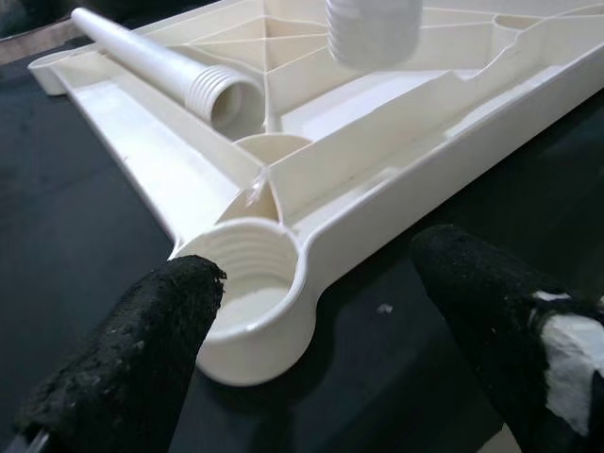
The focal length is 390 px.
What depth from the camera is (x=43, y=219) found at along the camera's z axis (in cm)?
25.9

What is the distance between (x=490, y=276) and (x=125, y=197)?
0.807 feet

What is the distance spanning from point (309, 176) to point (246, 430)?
11.0 centimetres

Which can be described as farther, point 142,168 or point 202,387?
point 142,168

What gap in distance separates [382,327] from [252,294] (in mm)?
57

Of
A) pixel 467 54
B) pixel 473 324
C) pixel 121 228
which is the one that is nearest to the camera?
pixel 473 324

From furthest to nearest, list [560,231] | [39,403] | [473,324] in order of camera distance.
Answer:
[560,231] → [473,324] → [39,403]

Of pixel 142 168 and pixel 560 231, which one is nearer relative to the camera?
pixel 560 231

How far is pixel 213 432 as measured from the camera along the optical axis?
0.132 m

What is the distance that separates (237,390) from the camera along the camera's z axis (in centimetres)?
14.2

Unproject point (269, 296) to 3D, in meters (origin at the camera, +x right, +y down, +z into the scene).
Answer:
(-0.016, 0.031, 0.167)

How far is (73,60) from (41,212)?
0.857ft

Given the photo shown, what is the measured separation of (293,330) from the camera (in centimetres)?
13.6

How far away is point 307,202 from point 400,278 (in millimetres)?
59

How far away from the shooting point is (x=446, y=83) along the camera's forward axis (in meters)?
0.219

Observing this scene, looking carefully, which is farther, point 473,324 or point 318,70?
point 318,70

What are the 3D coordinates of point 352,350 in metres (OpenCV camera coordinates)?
(0.017, 0.047, 0.145)

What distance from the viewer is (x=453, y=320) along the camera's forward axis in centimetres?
8.5

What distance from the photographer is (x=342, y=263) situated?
16.5 cm

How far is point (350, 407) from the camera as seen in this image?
0.131 meters

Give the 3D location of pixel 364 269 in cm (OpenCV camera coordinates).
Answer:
(2.6, 1.9, 17.1)

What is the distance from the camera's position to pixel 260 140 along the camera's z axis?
207 millimetres

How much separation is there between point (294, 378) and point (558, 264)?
120 millimetres
